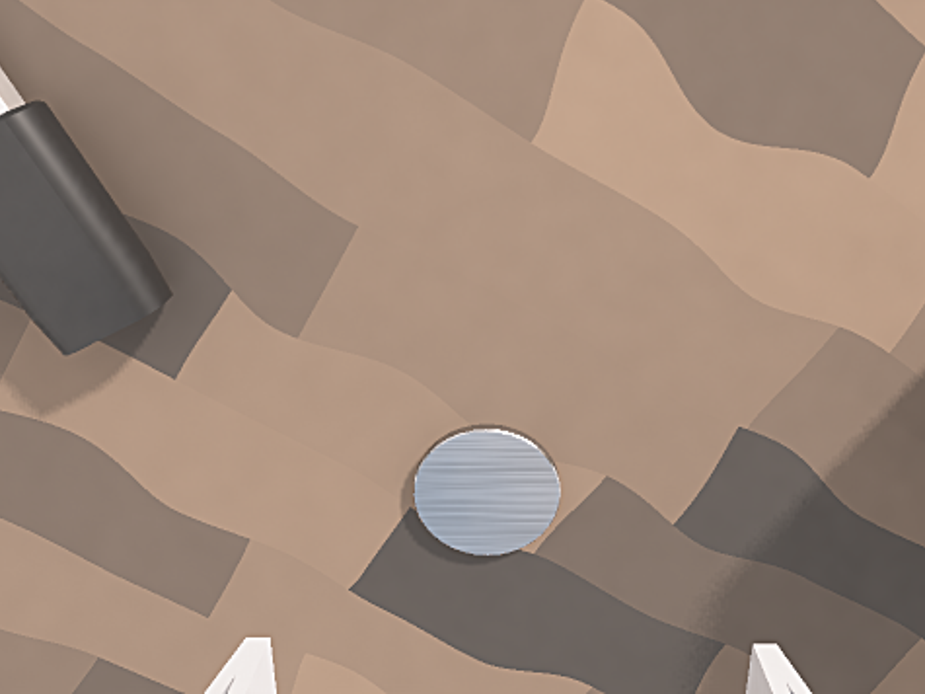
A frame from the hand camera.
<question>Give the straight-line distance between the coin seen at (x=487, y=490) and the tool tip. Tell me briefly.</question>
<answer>0.027 m away.</answer>
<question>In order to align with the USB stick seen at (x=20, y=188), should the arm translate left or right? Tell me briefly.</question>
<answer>Left, no doubt.</answer>
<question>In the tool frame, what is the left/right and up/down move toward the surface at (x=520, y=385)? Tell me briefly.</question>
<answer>Move 0.001 m to the right and 0.032 m up.</answer>
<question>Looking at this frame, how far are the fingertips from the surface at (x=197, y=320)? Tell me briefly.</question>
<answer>0.063 m, roughly.</answer>
